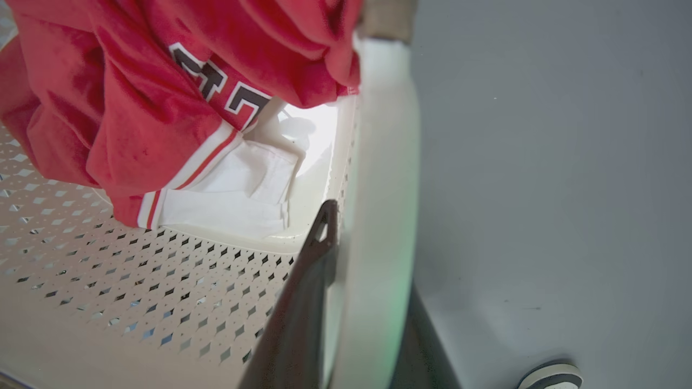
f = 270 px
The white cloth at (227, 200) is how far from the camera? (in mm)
252 millimeters.
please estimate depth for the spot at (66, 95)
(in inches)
7.4 inches.
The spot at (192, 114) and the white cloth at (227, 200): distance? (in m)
0.087 meters.
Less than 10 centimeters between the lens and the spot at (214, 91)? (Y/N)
N.
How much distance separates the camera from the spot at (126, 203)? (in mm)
249 millimeters.
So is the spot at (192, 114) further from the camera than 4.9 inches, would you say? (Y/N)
Y.
